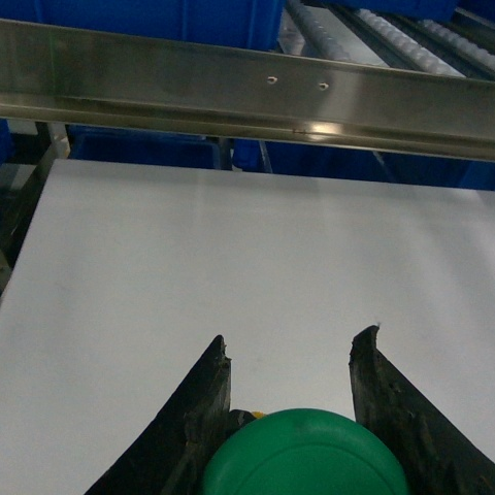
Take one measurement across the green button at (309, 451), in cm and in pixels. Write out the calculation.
True span ≈ 3.1 cm
Edge pixels: (217, 451), (390, 451)
Span in the image = 390 - 217 = 173 px
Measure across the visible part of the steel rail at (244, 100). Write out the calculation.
True span ≈ 9.6 cm
Edge pixels: (241, 137), (250, 51)
Span in the image = sqrt((250 - 241)^2 + (137 - 51)^2) = 86 px
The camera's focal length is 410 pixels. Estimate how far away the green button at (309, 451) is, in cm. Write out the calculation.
Distance = focal length * true span / span in the image = 410 * 3.1 / 173 = 7.3 cm
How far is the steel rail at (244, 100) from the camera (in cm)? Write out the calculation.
Distance = focal length * true span / span in the image = 410 * 9.6 / 86 = 45.8 cm
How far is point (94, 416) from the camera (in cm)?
34.5
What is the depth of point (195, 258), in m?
0.464
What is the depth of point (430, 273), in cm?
50.4
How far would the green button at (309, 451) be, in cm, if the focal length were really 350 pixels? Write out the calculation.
Distance = focal length * true span / span in the image = 350 * 3.1 / 173 = 6.3 cm
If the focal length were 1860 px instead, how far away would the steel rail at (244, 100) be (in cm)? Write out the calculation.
Distance = focal length * true span / span in the image = 1860 * 9.6 / 86 = 207.6 cm
